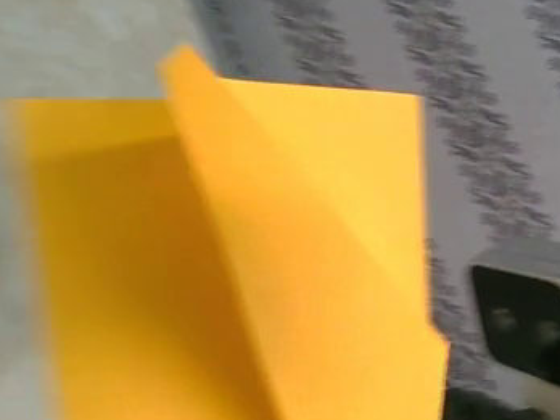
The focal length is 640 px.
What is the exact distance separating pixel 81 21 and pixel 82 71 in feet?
0.17

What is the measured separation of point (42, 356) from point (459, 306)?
0.46 metres

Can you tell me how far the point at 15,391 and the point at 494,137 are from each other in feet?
1.65

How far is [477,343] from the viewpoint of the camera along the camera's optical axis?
26.93 inches

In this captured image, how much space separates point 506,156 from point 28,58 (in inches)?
17.82

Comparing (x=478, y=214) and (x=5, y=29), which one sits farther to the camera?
(x=478, y=214)

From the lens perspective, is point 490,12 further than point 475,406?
Yes

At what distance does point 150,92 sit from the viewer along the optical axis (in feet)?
1.93

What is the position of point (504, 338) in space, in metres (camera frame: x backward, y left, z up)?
(-0.191, -0.071, -0.040)

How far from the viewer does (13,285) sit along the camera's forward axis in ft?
1.32

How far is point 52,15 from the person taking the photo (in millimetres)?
529

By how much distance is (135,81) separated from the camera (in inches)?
22.79

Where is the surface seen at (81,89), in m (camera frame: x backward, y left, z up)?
(-0.520, 0.154, 0.094)

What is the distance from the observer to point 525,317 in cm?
18.0

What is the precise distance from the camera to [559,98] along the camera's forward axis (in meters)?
0.62

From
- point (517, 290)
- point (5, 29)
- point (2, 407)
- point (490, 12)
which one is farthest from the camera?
point (490, 12)

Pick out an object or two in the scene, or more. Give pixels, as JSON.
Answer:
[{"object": "paper", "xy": [247, 337]}]

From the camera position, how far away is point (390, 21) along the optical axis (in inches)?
27.51
